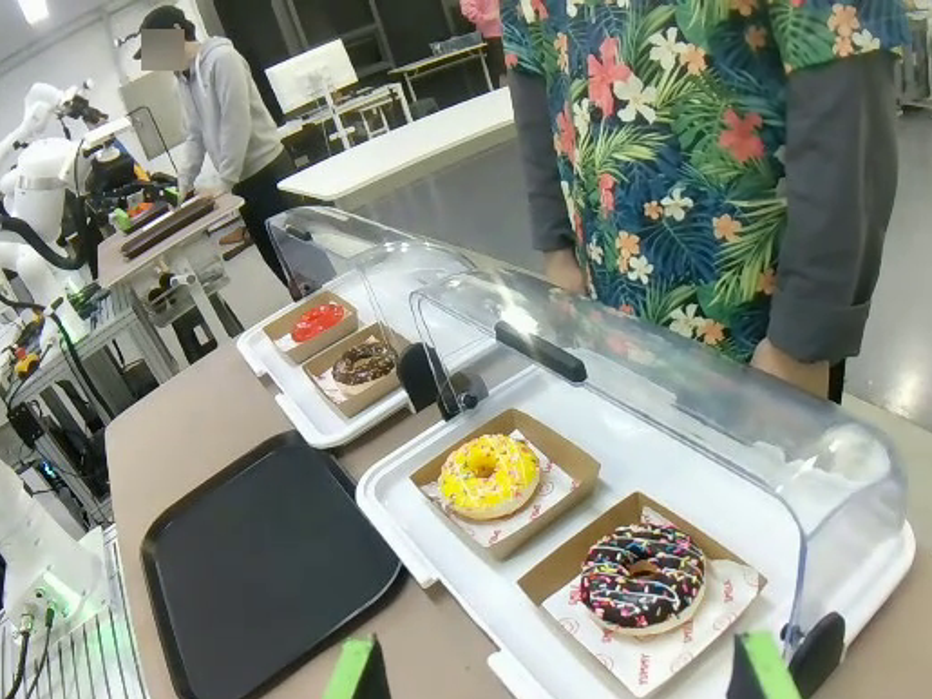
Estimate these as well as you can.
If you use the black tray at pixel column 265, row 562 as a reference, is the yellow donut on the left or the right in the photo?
Right

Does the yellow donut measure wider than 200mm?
No

